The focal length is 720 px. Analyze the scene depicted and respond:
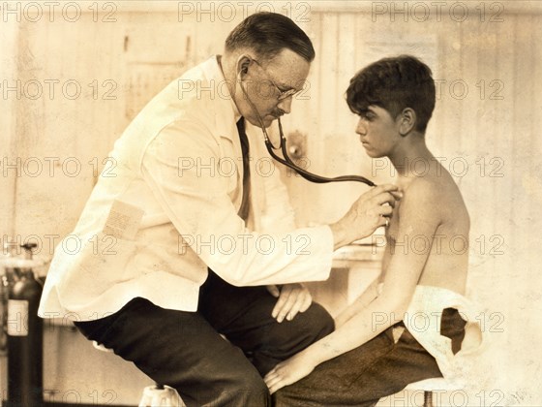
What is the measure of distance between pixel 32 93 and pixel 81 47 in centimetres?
21

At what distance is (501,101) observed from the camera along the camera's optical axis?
6.95ft

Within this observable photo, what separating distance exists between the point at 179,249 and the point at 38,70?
0.72 meters

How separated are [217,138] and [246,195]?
187mm

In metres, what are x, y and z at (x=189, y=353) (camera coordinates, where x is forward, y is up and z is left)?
(1.98, -0.41, 0.23)

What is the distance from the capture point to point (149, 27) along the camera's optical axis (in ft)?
7.05

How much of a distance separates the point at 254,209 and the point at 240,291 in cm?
24

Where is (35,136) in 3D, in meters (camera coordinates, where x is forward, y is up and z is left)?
(2.19, 0.21, 0.72)

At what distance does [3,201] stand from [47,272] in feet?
0.89

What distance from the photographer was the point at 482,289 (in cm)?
212

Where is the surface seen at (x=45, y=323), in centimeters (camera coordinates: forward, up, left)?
(217, -36, 68)

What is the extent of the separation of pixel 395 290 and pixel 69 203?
1.00 metres

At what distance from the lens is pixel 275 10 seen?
2117 millimetres

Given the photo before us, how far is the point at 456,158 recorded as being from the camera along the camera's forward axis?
6.88 ft

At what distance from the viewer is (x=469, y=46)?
2114mm

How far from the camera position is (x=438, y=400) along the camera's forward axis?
2139mm

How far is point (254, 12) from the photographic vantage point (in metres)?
2.12

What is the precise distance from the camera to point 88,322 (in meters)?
2.05
